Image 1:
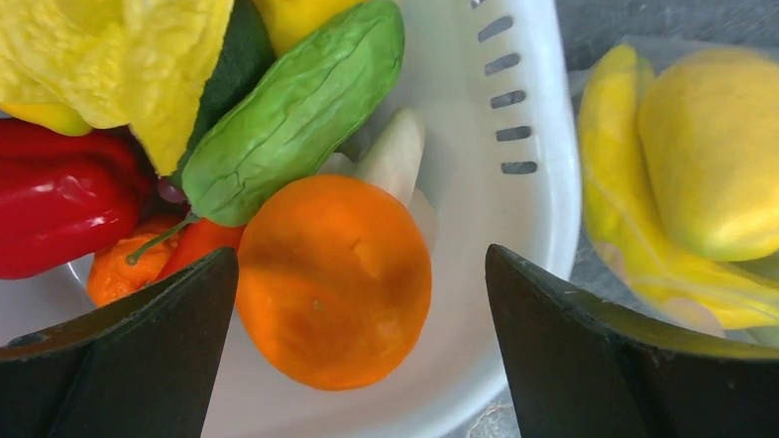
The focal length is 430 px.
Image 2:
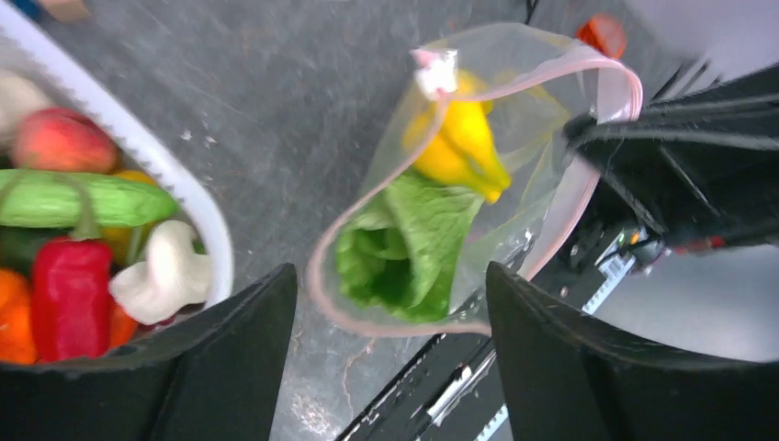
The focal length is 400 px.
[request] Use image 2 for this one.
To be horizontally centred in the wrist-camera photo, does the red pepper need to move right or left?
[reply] right
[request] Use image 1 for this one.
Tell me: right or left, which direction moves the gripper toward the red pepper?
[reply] left
